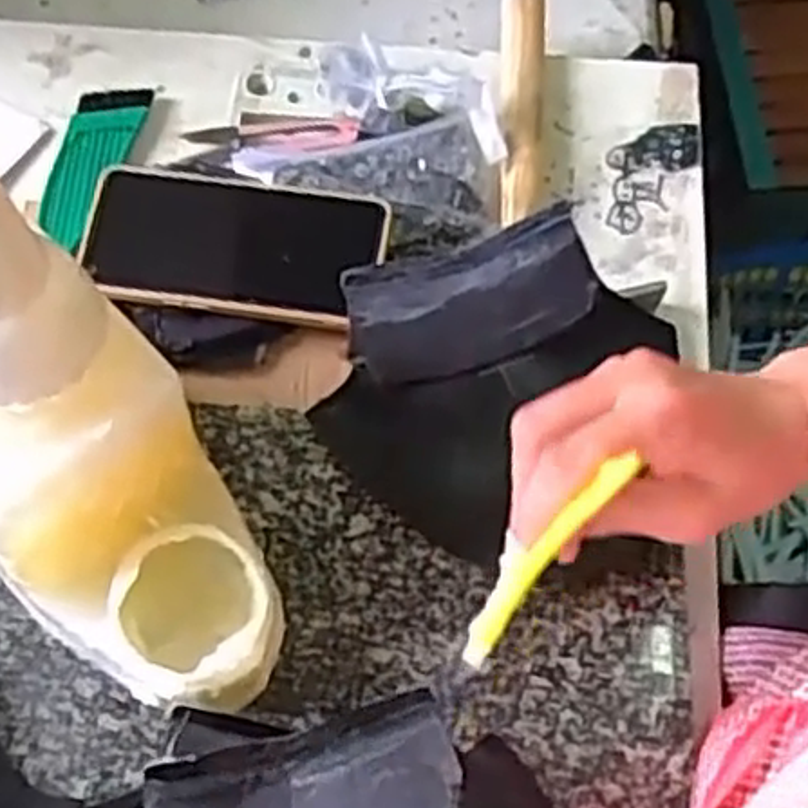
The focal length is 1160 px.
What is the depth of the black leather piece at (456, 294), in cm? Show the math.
Endpoints: (349, 344), (593, 266)
Real size ≈ 12.9 cm
Size in the image = √((593 − 349)² + (344 − 266)²) = 256 px
Distance from the camera = focal length × real size / size in the image = 1160 × 12.9 / 256 = 58.5 cm
